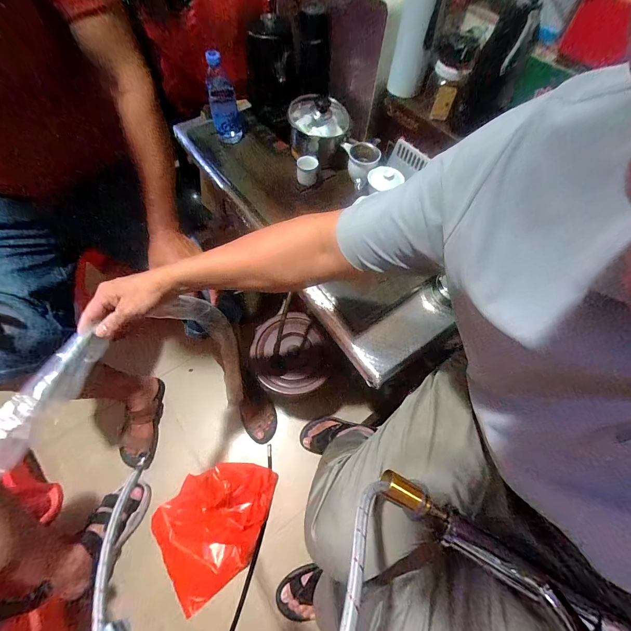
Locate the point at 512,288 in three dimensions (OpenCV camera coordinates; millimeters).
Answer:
(147, -20, 224)

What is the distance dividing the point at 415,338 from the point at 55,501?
1.073 m

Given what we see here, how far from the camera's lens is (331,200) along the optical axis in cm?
78.2

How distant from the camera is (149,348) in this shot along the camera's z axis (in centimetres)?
103.9

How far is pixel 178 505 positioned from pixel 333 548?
0.520m

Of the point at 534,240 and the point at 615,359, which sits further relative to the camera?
the point at 534,240

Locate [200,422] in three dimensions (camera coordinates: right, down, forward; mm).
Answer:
(-388, 362, 1022)

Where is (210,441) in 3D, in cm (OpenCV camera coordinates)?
(-34.9, 41.7, 100.2)

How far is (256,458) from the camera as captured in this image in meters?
1.027

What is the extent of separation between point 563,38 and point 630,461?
644 millimetres

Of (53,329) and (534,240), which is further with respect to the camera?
(53,329)

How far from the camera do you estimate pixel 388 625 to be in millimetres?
400

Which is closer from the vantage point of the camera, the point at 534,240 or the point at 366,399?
the point at 534,240

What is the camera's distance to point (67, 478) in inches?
35.14

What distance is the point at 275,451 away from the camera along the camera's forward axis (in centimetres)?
94.1

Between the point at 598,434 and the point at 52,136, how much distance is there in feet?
2.874

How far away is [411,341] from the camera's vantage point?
2.082 feet

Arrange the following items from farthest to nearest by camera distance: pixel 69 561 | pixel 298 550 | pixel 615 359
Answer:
pixel 298 550 → pixel 69 561 → pixel 615 359

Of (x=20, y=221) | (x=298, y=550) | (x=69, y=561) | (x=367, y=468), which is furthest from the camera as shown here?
(x=298, y=550)

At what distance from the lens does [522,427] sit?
0.949 ft

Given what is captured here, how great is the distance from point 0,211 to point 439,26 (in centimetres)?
89.6

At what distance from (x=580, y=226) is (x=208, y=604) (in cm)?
105.9

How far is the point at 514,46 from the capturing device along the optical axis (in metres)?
0.503
